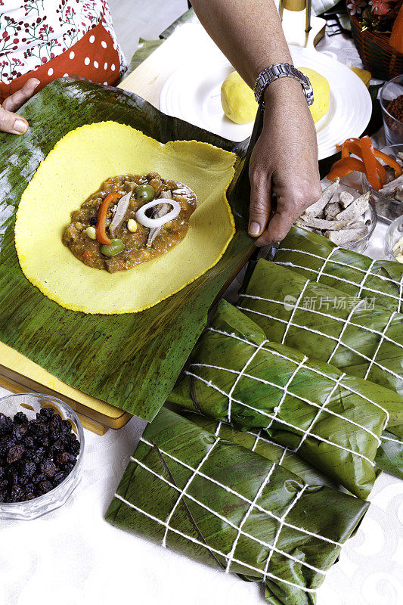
[INFO] the yellow corn dough disc at <85, 179> depth: 103.5 centimetres
[INFO] the white plate at <209, 114> depth: 109.4 centimetres
[INFO] the wicker basket at <376, 52> depth: 108.7 centimetres
[INFO] the wrapped hallaca bundle at <262, 448> depth: 80.5 centimetres
[INFO] the glass bowl at <365, 219> depth: 93.9 centimetres
[INFO] point <187, 242> depth: 98.5 centimetres
[INFO] depth at point <7, 86>: 105.0 centimetres
